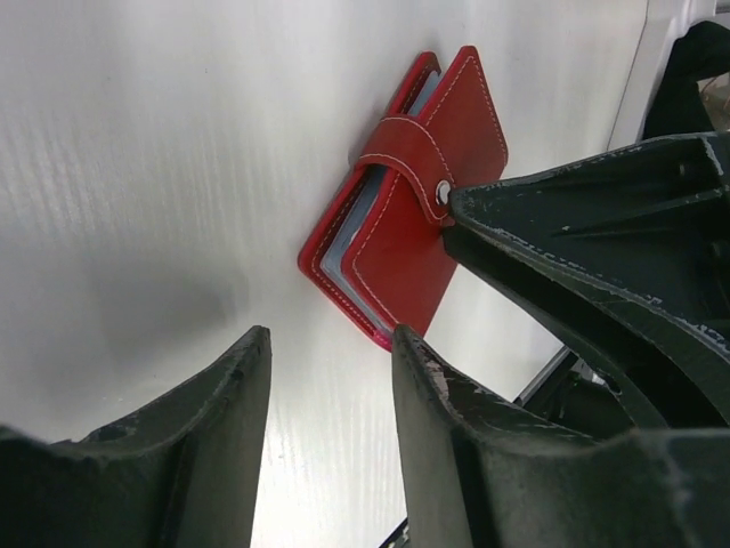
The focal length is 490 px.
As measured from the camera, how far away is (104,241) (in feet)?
0.37

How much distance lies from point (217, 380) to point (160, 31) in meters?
0.08

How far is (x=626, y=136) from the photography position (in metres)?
0.42

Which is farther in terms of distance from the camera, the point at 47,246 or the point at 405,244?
the point at 405,244

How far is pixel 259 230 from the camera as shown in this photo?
151 mm

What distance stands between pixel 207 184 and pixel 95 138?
31mm

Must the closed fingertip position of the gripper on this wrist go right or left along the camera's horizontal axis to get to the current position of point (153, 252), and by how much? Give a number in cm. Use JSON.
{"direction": "left", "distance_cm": 4.4}

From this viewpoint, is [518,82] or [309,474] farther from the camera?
[518,82]

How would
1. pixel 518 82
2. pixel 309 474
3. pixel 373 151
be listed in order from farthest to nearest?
pixel 518 82
pixel 309 474
pixel 373 151

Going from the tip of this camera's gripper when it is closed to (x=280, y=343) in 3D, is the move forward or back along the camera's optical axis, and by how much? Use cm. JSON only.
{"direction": "forward", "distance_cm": 2.0}

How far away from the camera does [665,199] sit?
0.551 feet

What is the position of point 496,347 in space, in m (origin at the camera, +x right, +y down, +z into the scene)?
(0.085, 0.048, 0.326)

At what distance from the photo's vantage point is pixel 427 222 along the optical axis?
18.7cm

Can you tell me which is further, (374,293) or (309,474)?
(309,474)

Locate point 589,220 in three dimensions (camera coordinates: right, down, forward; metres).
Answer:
(0.072, -0.017, 0.164)

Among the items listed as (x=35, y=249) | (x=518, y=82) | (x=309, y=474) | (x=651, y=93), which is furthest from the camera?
(x=651, y=93)

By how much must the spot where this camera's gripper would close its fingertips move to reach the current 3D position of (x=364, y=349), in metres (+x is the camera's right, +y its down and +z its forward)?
(0.010, 0.013, 0.059)

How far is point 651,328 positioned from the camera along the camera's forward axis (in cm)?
14.4

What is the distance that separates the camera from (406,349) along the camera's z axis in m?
0.12

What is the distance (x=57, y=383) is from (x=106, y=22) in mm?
83

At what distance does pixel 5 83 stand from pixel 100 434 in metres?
0.07

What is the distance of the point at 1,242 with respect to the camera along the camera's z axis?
9.7 cm

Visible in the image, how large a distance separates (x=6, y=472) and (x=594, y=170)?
0.18 m

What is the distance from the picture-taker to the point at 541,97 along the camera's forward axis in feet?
0.98

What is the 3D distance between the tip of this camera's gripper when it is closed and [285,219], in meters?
0.04

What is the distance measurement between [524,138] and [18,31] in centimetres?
25.7

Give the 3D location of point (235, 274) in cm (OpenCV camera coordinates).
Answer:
(-3.9, 0.0, 14.7)
